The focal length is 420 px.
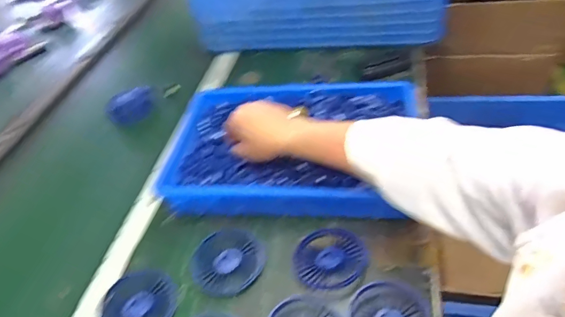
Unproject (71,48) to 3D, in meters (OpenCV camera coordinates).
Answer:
(-0.629, -0.329, 1.267)

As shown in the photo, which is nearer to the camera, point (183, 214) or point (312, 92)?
point (183, 214)

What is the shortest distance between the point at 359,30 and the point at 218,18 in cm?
29.8

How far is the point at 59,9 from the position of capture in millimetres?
1317

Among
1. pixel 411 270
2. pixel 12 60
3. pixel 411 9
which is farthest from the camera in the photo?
pixel 12 60

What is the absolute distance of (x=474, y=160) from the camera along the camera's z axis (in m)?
0.381

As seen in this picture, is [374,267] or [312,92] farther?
[312,92]

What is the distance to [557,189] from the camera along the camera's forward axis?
27.8cm

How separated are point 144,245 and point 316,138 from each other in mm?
274

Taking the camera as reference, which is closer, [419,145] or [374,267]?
[419,145]

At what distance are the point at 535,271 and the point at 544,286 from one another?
0.034 feet

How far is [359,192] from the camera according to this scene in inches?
20.70

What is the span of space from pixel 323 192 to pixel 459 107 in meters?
0.574

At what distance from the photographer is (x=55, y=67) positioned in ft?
3.932

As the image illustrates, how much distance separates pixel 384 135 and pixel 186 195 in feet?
0.909

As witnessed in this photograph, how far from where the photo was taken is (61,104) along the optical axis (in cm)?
118.0

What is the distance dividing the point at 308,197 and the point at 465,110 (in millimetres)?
586

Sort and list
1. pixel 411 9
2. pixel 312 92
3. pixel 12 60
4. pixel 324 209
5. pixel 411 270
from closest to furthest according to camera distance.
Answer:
pixel 411 270 < pixel 324 209 < pixel 312 92 < pixel 411 9 < pixel 12 60

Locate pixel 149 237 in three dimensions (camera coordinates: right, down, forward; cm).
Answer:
(-18.1, 10.8, 58.6)

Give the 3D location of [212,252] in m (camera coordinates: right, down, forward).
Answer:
(-0.090, 0.121, 0.554)

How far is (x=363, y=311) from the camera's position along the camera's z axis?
0.479 meters

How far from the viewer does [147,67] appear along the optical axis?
1.226 meters

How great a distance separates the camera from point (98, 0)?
1442 mm
